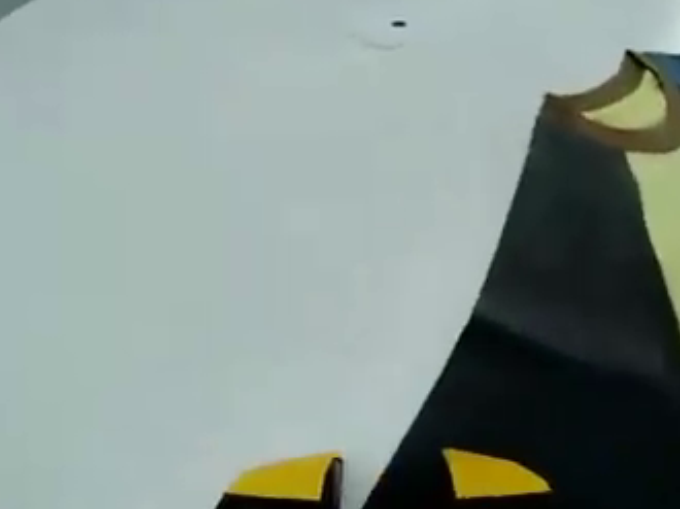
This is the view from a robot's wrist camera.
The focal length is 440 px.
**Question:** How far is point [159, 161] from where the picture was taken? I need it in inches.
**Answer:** 8.1 inches

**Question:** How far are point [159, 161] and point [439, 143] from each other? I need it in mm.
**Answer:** 139 millimeters

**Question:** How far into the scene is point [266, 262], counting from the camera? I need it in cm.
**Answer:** 16.7 centimeters

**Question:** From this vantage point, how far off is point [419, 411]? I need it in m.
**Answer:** 0.129 meters

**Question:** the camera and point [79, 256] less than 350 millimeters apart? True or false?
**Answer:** true

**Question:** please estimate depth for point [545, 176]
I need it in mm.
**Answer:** 179 millimeters

